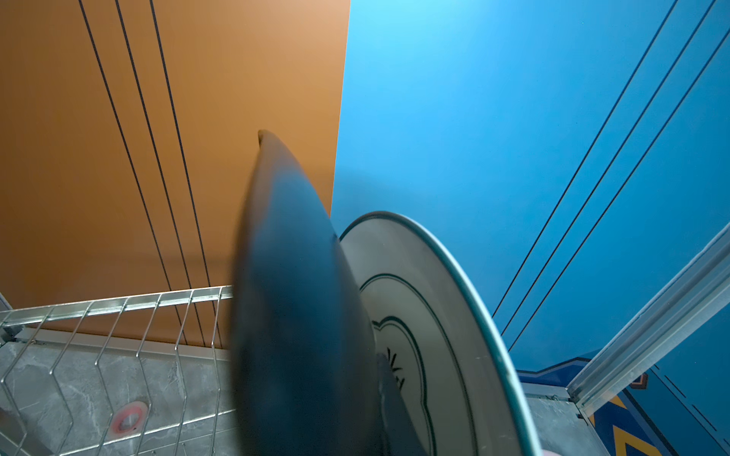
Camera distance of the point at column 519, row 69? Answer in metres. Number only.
0.285
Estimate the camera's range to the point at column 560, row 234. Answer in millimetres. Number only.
390
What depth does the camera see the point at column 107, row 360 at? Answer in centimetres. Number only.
47.3
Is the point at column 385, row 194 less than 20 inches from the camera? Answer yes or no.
yes
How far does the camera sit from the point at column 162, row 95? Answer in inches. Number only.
12.0
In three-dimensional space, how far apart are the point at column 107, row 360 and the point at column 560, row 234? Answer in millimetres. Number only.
808
